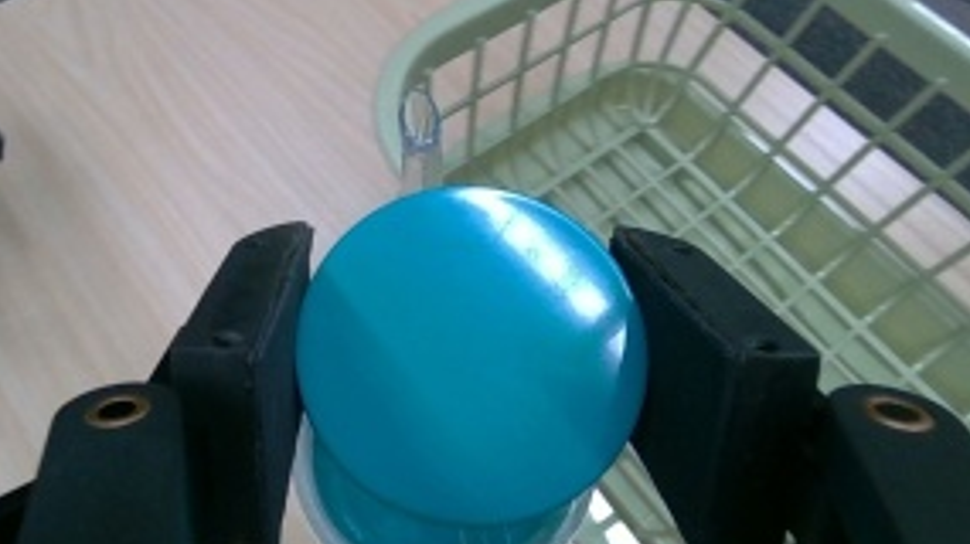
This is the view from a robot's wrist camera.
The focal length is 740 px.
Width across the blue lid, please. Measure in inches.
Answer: about 1.5 inches
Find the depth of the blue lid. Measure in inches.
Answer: about 3.1 inches
